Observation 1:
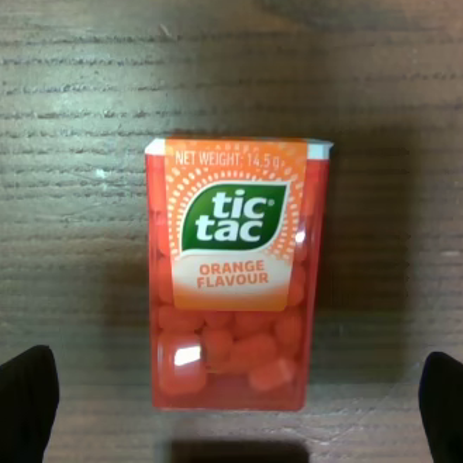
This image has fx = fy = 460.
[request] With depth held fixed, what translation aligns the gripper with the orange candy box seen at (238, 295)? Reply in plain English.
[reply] To center the orange candy box seen at (238, 295) on the tool axis, the gripper moves 0.1 cm right and 1.5 cm up.
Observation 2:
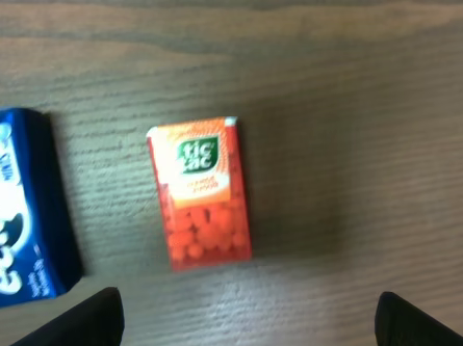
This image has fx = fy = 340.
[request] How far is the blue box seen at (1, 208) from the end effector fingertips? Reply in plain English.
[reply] The blue box seen at (1, 208) is located 10.5 cm from the end effector's fingertips.
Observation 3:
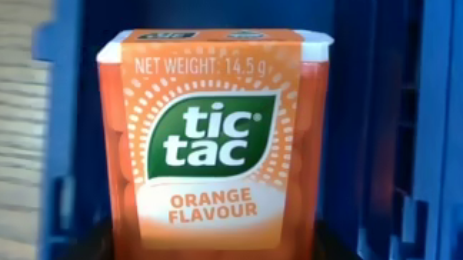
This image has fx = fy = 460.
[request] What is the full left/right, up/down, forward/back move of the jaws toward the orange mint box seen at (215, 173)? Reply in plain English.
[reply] Using the gripper's own axes, the move from the fingertips to the orange mint box seen at (215, 173) is 0.2 cm right, 2.4 cm up and 0.7 cm back.
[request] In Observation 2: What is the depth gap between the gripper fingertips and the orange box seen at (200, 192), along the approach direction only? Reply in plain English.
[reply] Along the gripper's pointing direction, the orange box seen at (200, 192) lies ahead of the fingertips by 5.5 cm.
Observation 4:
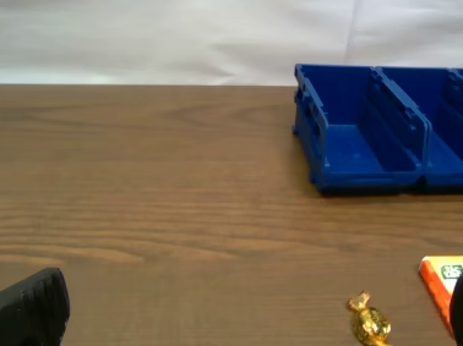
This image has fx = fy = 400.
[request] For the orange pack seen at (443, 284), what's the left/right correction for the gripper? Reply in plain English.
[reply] To be in line with the orange pack seen at (443, 284), the fingertips should slide 13.9 cm right.
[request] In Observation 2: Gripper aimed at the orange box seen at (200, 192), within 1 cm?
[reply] no
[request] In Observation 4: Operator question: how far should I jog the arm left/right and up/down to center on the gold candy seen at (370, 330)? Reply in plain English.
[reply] The horizontal and vertical correction to target the gold candy seen at (370, 330) is 7.7 cm right and 15.5 cm down.
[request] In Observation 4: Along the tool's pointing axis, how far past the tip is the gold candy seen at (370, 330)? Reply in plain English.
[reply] The fingertips would come level with the gold candy seen at (370, 330) after a forward move of 11.8 cm.
